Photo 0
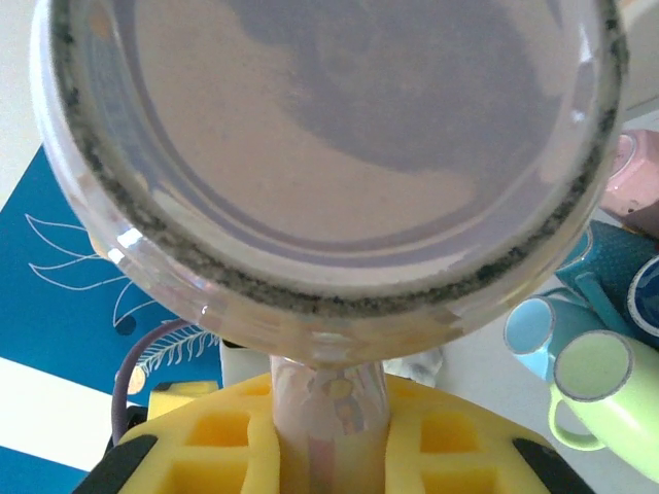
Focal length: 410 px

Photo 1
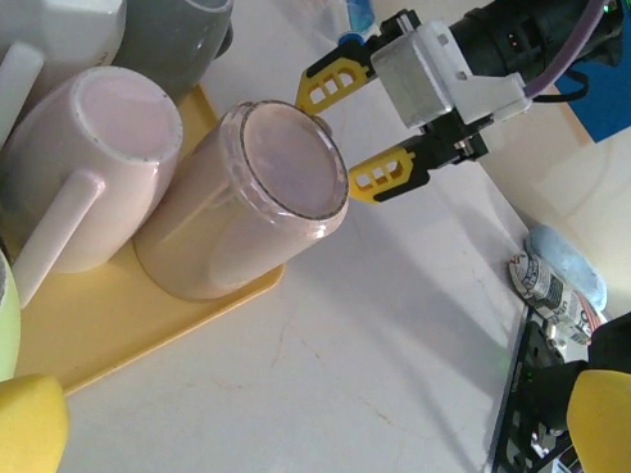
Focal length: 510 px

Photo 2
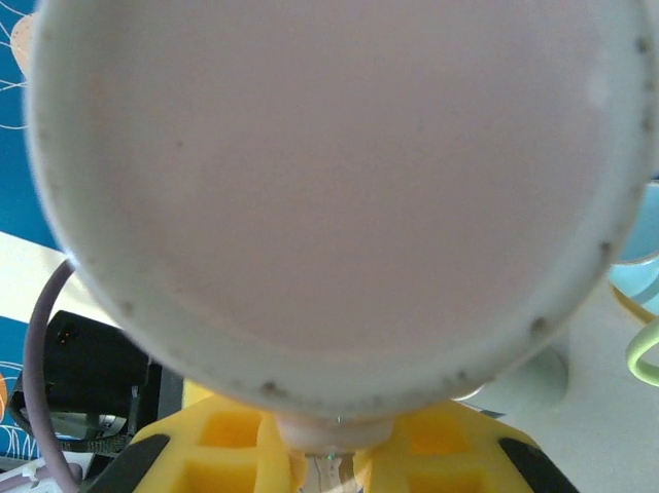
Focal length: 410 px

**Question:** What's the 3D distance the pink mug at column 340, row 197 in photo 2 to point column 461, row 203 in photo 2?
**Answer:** 1.7cm

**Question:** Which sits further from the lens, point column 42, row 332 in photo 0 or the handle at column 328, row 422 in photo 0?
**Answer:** Point column 42, row 332 in photo 0

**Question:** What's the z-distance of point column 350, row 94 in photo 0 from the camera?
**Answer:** 6.1cm

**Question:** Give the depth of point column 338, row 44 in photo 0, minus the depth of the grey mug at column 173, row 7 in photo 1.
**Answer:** -21.7cm

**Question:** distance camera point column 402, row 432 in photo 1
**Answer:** 40.7cm

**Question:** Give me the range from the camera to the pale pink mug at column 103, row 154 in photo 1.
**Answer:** 20.9cm

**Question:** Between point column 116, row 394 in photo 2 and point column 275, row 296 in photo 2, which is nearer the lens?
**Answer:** Point column 275, row 296 in photo 2

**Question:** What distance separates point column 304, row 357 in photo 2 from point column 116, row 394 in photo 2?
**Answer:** 21.6cm

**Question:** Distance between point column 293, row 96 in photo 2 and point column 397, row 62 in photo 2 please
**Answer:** 1.5cm

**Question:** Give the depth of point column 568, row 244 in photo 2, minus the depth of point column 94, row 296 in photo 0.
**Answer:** -63.8cm

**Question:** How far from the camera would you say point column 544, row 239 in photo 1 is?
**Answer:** 68.5cm

